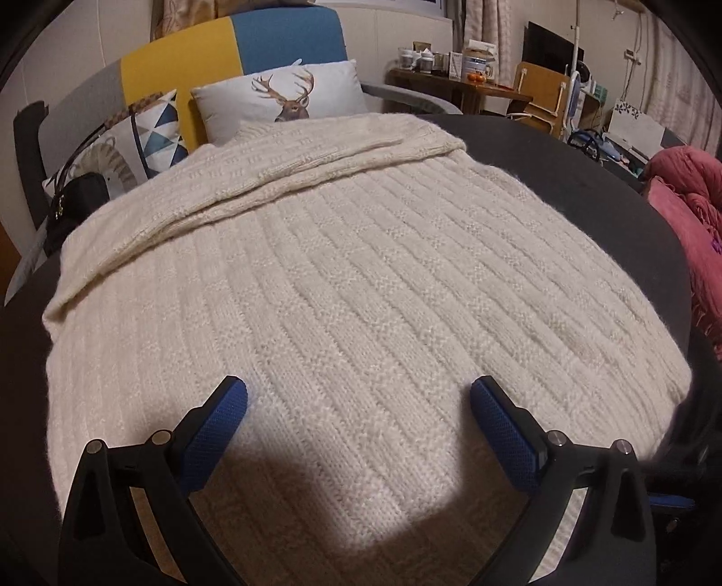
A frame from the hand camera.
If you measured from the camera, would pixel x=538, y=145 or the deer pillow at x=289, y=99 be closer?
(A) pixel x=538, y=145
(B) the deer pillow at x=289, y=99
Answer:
A
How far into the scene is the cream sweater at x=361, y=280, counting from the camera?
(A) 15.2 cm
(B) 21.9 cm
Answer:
A
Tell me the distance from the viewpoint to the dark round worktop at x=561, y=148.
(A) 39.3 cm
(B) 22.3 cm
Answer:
A
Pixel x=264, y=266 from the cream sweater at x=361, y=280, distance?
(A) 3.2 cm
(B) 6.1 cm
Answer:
B
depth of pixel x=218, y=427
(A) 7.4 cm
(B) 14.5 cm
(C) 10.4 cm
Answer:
C
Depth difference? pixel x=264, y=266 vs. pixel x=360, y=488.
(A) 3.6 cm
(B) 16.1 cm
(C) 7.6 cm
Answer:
C
